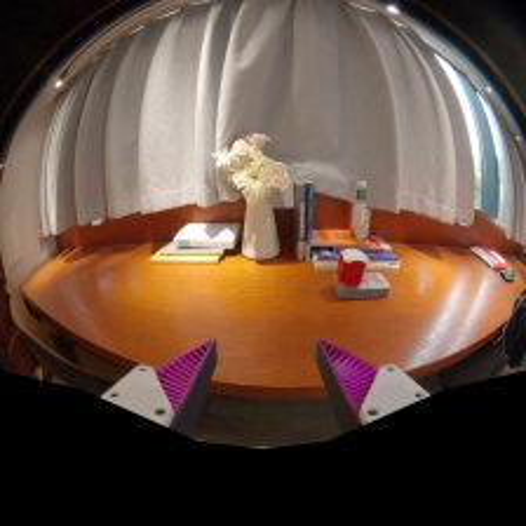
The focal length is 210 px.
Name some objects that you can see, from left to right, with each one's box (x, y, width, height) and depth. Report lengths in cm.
book: [150, 251, 71, 12]; 68.4 cm
book: [157, 242, 68, 14]; 72.1 cm
book: [174, 223, 66, 26]; 69.1 cm
white flower: [211, 148, 19, 19]; 52.6 cm
white vase: [242, 195, 37, 66]; 63.1 cm
white flower: [261, 162, 28, 28]; 50.8 cm
book: [294, 181, 11, 80]; 54.4 cm
book: [312, 247, 87, 23]; 60.3 cm
gray box: [333, 272, 57, 26]; 43.7 cm
red and white cup: [336, 249, 33, 37]; 41.3 cm
clear bottle: [350, 181, 21, 61]; 57.7 cm

